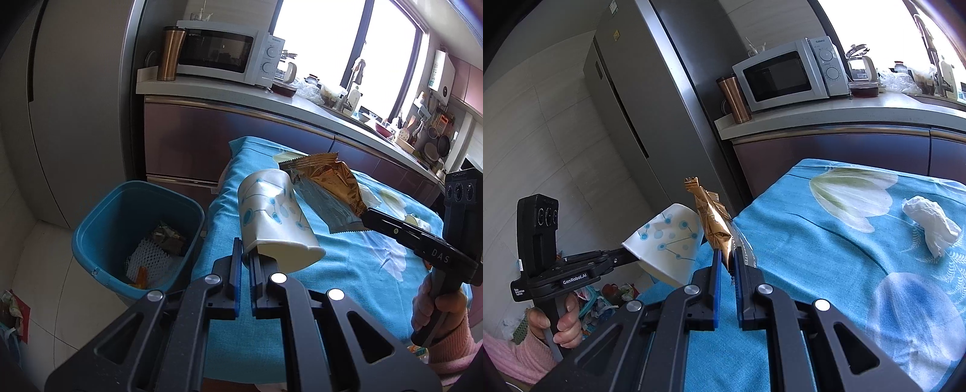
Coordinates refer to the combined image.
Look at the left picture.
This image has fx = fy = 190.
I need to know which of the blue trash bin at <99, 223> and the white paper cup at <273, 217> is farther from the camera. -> The blue trash bin.
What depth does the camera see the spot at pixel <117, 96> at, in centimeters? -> 39 cm.
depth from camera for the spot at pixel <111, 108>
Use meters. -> 0.40 m.
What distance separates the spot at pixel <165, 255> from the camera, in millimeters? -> 370 mm.
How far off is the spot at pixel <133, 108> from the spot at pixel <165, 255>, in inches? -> 19 in.
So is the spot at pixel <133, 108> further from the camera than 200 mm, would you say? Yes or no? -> Yes.
